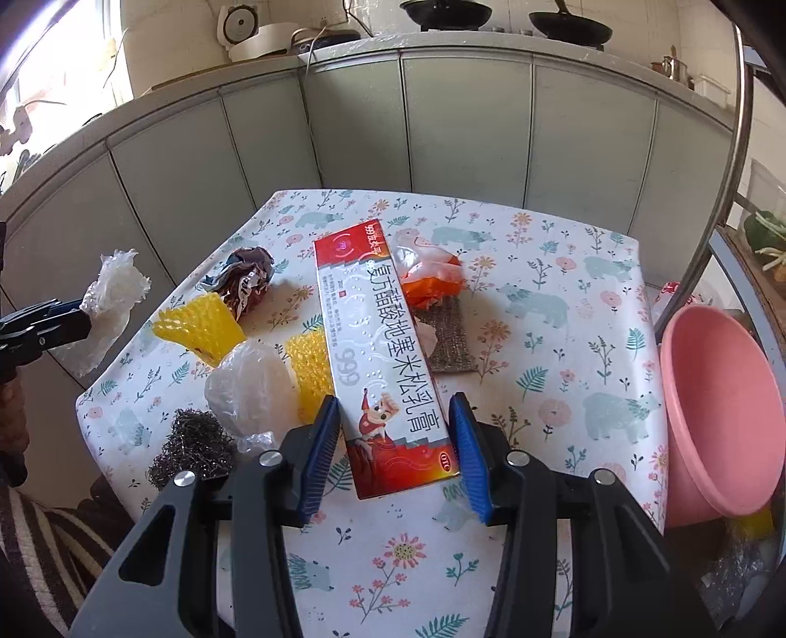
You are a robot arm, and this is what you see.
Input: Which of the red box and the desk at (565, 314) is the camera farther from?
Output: desk
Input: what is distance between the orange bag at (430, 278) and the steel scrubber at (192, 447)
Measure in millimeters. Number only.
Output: 189
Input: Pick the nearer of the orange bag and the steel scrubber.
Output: steel scrubber
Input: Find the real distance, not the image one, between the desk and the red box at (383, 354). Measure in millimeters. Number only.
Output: 184
